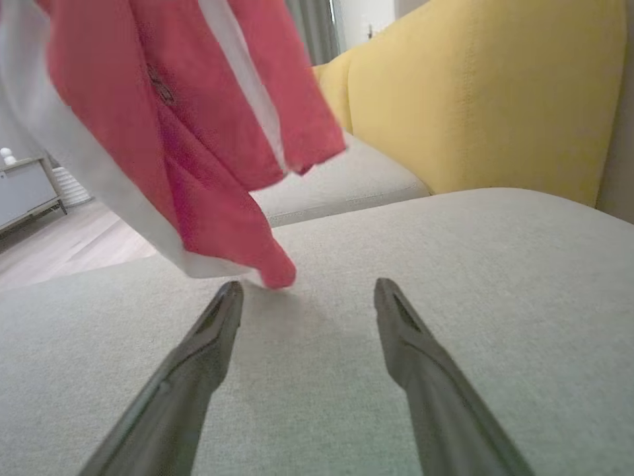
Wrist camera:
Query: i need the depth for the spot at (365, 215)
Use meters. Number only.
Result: 0.465
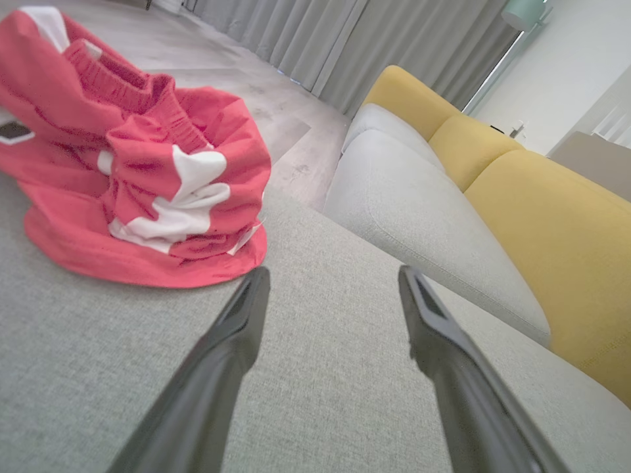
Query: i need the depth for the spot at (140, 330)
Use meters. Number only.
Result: 0.180
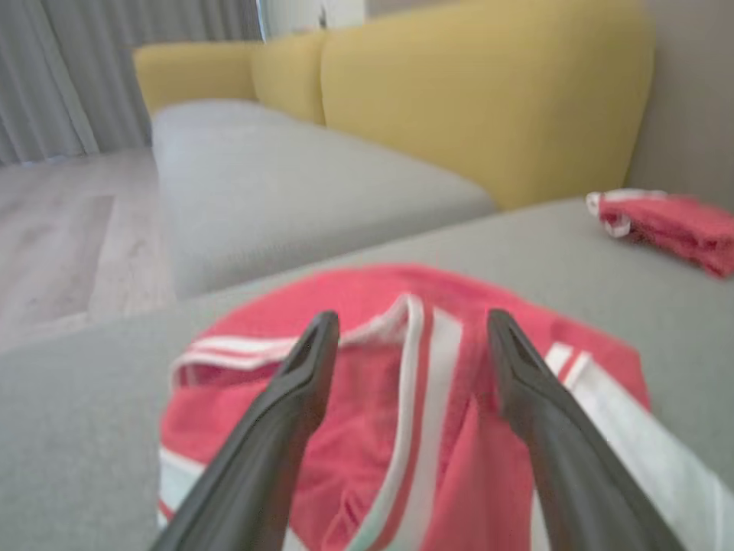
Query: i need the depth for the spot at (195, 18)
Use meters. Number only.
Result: 3.013
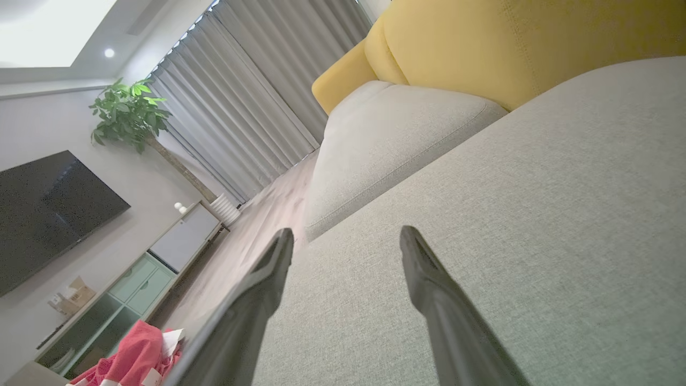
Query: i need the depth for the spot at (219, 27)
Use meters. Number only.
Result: 3.131
